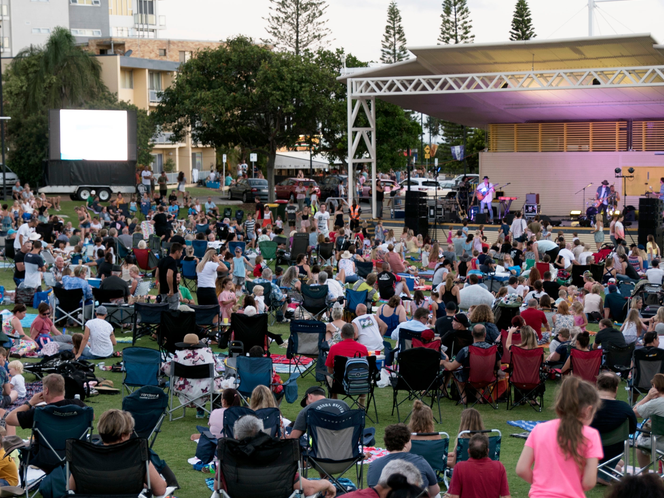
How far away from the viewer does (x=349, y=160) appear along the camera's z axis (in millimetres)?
31915

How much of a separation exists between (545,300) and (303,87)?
29501 millimetres

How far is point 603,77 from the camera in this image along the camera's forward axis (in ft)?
96.9

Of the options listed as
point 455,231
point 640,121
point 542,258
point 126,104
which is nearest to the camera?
point 542,258

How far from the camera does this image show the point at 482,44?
1186 inches

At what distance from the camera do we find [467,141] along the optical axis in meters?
63.9

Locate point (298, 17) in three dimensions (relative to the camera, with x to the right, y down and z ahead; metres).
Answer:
(-1.78, -12.35, 62.40)

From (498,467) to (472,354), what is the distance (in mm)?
5467

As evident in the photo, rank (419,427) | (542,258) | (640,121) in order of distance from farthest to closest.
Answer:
1. (640,121)
2. (542,258)
3. (419,427)

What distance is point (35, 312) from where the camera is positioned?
57.9 ft

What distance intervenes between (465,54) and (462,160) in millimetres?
25602

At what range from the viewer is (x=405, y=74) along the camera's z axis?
33.0 metres

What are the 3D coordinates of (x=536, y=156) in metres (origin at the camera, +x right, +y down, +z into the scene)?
(6.45, -2.93, 36.26)

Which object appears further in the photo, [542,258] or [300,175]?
[300,175]

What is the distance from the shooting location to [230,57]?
44456 mm

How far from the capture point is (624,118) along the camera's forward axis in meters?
35.0

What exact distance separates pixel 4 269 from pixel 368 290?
1103 centimetres

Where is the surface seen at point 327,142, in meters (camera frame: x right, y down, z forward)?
(-0.17, -4.47, 48.60)

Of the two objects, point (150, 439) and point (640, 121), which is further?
point (640, 121)

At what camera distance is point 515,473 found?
27.4 feet

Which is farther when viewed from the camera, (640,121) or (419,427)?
(640,121)

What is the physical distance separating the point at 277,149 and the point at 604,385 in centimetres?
3865

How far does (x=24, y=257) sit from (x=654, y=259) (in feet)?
36.0
